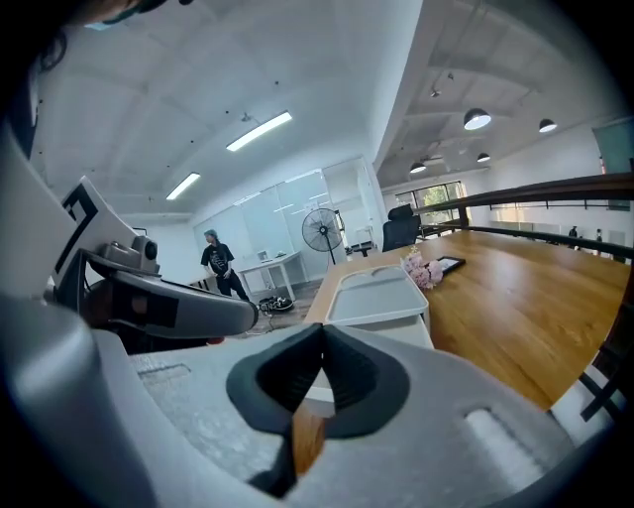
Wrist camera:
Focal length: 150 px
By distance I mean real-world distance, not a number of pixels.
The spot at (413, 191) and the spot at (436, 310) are 6.0 meters apart.
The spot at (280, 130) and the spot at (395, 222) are 2.9 meters apart.
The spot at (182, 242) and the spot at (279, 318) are 4.3 meters apart.
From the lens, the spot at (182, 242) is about 3.8 meters away.
